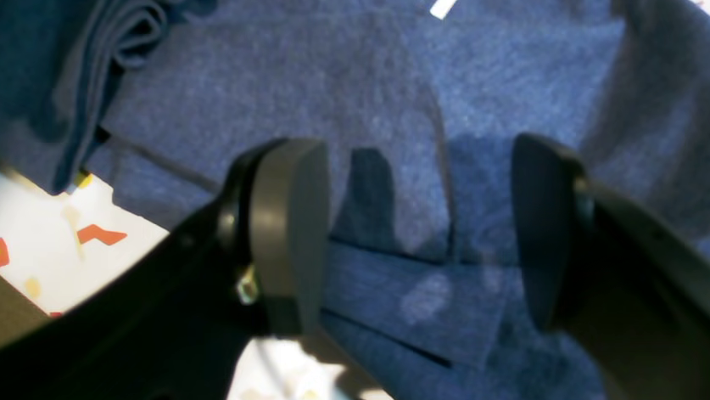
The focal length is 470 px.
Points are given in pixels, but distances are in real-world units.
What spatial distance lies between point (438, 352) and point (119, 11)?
18.3 cm

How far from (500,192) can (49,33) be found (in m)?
0.193

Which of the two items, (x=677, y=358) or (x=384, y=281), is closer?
(x=677, y=358)

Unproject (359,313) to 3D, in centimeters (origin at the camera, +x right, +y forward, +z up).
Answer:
(0.2, 17.3, -4.1)

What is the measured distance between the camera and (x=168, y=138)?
196 millimetres

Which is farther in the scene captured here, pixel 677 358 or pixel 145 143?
pixel 145 143

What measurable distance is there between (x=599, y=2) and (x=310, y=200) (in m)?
0.160

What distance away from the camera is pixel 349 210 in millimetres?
173

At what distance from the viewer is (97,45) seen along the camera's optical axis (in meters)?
0.199

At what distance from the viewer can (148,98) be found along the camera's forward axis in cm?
20.0

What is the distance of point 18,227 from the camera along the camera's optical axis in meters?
0.221

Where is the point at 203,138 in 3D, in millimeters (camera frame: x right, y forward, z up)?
(-59, 191, 24)

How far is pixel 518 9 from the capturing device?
0.613ft

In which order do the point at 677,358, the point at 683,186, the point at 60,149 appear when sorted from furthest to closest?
the point at 60,149 > the point at 683,186 > the point at 677,358

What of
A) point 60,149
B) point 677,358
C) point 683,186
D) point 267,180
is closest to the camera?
point 677,358

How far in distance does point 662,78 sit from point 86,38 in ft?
0.738

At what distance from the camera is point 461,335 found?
167 millimetres

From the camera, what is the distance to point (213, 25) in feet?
0.635

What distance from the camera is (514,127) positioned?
0.532 ft

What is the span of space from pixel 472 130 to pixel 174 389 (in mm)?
118

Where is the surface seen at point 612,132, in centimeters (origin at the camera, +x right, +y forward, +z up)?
(9.8, 16.5, 2.6)

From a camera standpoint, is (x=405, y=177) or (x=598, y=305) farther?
(x=405, y=177)

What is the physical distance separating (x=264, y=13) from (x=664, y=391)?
178 mm
